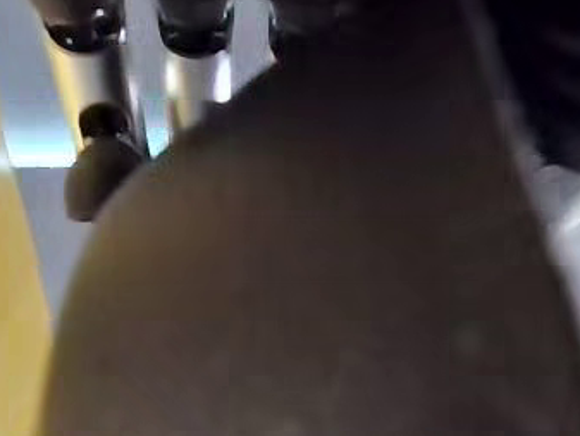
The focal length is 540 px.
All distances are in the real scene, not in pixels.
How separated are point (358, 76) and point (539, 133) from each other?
0.076 ft

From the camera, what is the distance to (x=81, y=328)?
0.08 meters

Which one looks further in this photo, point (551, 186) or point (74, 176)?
point (74, 176)

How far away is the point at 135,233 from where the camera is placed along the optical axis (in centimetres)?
7.6

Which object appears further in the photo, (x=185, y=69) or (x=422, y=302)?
(x=185, y=69)

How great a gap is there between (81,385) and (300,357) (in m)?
0.04

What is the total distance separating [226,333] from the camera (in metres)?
0.06

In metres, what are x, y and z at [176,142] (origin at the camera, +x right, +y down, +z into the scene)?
(-0.017, -0.011, 0.080)

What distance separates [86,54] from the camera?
10.5 cm

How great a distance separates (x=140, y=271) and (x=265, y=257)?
0.02 m

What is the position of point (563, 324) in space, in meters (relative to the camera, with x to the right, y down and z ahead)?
(0.022, 0.009, 0.045)

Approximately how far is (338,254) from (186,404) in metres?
0.03

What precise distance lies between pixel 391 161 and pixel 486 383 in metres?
0.02

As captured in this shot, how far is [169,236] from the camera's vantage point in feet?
0.23

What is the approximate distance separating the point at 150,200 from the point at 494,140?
0.04 meters

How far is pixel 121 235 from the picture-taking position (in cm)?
7.8

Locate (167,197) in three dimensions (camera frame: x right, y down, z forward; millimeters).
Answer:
(-17, -3, 74)

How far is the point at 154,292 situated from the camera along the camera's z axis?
0.07m

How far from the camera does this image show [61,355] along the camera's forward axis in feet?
0.26

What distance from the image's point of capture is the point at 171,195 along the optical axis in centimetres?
7.4
